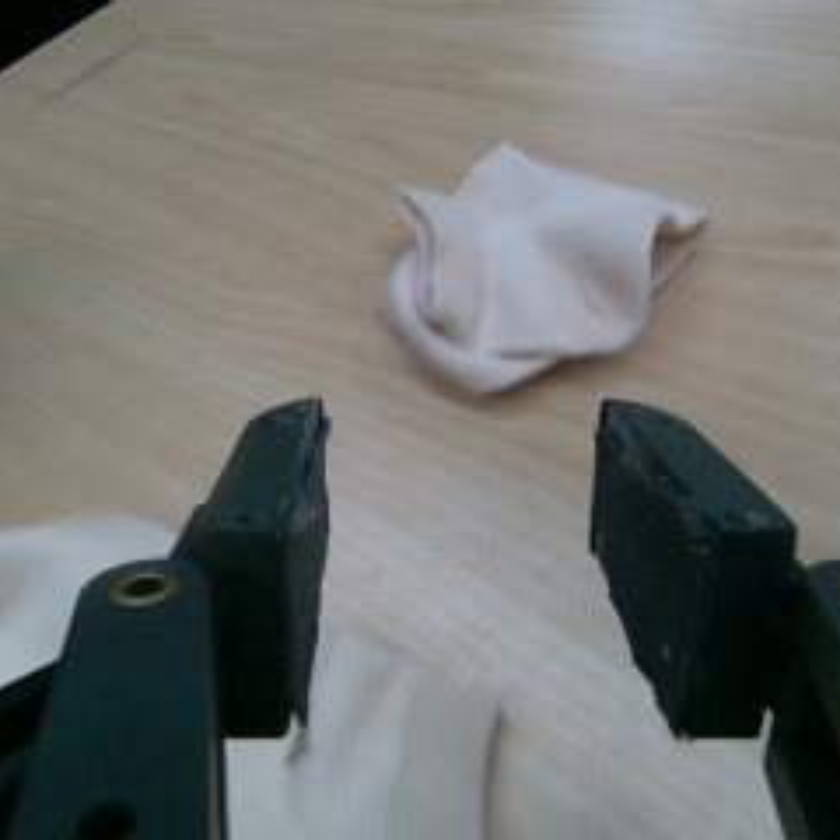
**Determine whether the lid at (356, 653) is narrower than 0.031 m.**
I can't see the lid here.

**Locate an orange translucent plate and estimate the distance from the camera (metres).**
This image doesn't seem to have an orange translucent plate in it.

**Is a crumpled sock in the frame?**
yes

